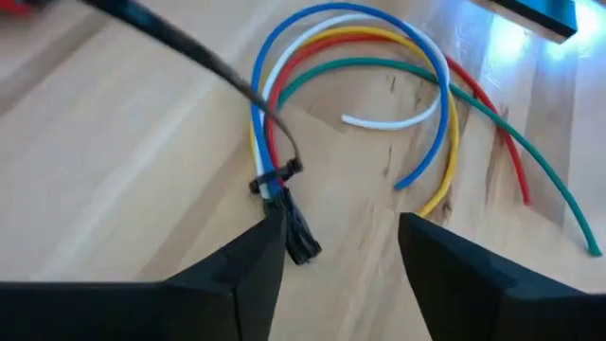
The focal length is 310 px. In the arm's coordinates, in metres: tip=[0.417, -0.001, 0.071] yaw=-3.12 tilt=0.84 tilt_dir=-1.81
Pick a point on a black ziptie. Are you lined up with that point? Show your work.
Black ziptie: pixel (292, 168)
Going straight down, the gripper lands at: (300, 253)
Offset right in the image ≈ -0.006 m
Offset up in the image ≈ 0.045 m
Image right, in the arm's axes = (cos(yaw), sin(yaw)) = (cos(-3.12), sin(-3.12)) = (-1.000, -0.022)
Image up, in the arm's axes = (-sin(yaw), cos(yaw)) = (0.022, -1.000)
Move = offset right × image right + offset up × image up = -0.006 × (-1.000, -0.022) + 0.045 × (0.022, -1.000) = (0.007, -0.045) m
New position = tip + move = (0.417, -0.001) + (0.007, -0.045) = (0.424, -0.046) m
Distance to move = √(0.007² + (-0.045)²) = 0.046 m
Lined up (within 0.02 m)? 0.046 ≥ 0.02, so no
